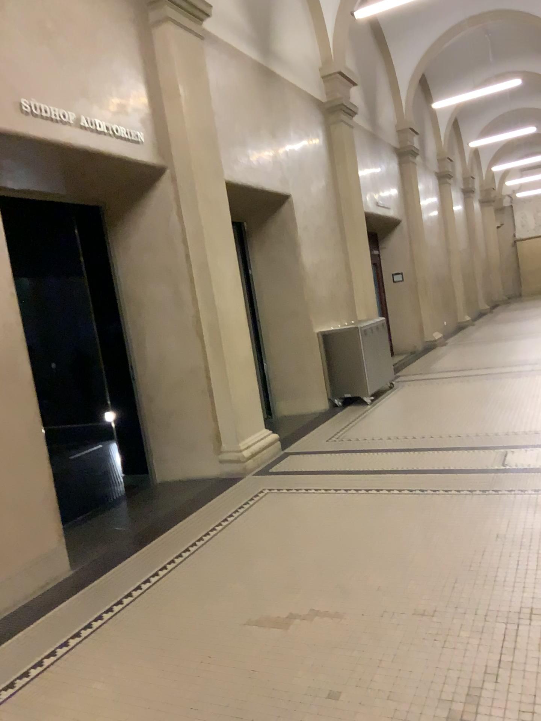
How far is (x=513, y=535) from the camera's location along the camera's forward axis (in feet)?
10.6

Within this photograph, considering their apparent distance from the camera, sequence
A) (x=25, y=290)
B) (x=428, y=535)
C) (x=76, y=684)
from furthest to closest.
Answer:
(x=25, y=290)
(x=428, y=535)
(x=76, y=684)

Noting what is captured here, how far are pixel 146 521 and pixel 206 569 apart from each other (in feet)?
3.74

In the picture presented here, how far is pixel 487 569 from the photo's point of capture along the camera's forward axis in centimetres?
291

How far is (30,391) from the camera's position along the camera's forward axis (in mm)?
3598

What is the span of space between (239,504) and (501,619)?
231 centimetres

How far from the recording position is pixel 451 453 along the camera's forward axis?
4707mm

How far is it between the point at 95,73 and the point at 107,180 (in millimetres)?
778

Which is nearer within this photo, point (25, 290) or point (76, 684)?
point (76, 684)

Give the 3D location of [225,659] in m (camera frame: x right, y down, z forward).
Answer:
(-0.18, 1.28, 2.51)

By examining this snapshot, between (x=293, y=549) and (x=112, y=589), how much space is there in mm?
1040

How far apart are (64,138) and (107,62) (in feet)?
3.22

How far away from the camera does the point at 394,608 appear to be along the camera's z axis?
8.82 feet

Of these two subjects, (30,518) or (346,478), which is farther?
(346,478)

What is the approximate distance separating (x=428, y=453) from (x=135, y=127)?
3535 mm

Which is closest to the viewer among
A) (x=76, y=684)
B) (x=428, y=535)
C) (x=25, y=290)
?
(x=76, y=684)

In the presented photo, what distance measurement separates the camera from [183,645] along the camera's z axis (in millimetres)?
2666

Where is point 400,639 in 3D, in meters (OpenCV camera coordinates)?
(0.53, 1.17, 2.45)

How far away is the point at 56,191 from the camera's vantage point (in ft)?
14.8

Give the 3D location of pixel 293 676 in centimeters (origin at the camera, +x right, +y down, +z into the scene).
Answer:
(9, 125, 232)

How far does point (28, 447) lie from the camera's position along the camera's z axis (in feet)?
11.6

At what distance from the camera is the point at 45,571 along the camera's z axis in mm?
3543
